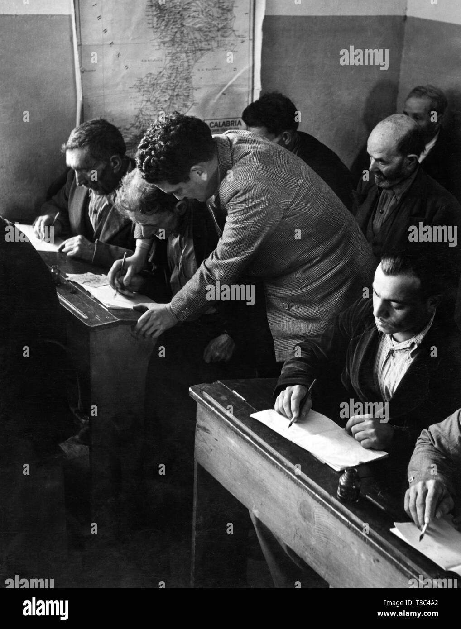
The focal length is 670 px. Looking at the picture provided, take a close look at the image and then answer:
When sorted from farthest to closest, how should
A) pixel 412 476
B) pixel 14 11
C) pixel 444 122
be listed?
1. pixel 444 122
2. pixel 14 11
3. pixel 412 476

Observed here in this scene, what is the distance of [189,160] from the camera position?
2.45m

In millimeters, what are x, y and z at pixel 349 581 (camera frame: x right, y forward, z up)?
(319, 1807, -716)

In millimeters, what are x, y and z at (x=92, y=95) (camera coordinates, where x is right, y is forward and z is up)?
(-605, 2959, 962)

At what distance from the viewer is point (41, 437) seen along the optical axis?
8.36 ft

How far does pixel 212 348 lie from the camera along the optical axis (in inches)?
115

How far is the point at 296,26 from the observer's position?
10.0 ft

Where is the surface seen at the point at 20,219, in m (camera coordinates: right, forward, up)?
(-0.94, 3.03, 0.43)

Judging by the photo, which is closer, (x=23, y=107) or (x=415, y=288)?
(x=415, y=288)

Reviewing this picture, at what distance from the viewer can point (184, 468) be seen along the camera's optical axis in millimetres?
2900

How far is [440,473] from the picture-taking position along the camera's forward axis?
5.96ft

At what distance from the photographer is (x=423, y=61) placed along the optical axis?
318 centimetres

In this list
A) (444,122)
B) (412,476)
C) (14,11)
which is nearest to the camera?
(412,476)

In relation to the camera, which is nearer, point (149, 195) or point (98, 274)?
point (149, 195)

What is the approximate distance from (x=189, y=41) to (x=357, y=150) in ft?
3.44

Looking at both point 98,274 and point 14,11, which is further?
point 98,274

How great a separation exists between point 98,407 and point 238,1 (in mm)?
1885

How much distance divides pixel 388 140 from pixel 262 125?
1.97 ft

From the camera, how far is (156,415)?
9.53 feet

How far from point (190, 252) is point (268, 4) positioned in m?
1.18

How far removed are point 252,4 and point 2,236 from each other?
61.2 inches

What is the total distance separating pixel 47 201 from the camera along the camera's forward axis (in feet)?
10.2

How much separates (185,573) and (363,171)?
214 cm
